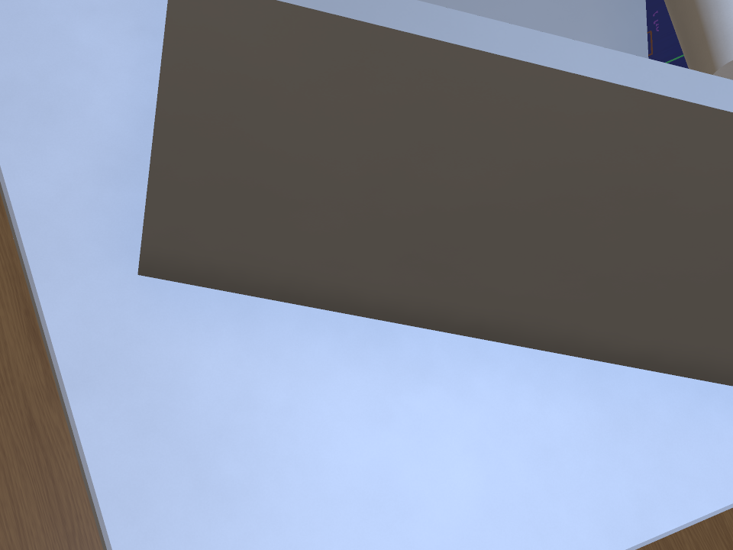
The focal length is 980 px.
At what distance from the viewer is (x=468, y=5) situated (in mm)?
610

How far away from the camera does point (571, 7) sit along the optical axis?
0.632 m

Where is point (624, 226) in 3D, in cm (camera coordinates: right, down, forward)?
(10.6, -2.0, 40.0)

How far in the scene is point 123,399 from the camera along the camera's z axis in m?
0.457

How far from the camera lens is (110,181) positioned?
0.502 metres

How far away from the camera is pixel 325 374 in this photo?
19.21 inches

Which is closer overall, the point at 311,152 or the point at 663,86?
the point at 663,86

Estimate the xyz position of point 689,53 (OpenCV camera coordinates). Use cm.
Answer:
(15.9, -10.9, 48.0)

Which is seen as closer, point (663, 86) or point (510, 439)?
point (663, 86)

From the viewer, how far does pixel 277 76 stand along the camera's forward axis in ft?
1.087

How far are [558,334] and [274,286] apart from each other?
149 mm

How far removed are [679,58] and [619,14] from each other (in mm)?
90

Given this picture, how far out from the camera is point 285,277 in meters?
0.472

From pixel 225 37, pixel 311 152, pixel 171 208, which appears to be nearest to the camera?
pixel 225 37

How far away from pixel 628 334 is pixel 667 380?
0.060 m

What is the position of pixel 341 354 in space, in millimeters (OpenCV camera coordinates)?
(-13, 40, 495)

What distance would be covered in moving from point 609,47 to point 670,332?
222 millimetres

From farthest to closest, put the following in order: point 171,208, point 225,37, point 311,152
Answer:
1. point 171,208
2. point 311,152
3. point 225,37

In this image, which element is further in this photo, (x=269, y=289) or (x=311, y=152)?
(x=269, y=289)

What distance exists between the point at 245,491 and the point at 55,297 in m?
0.130

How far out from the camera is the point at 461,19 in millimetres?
313

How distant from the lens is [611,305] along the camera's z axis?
1.533ft

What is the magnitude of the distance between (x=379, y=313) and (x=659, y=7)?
0.871 ft
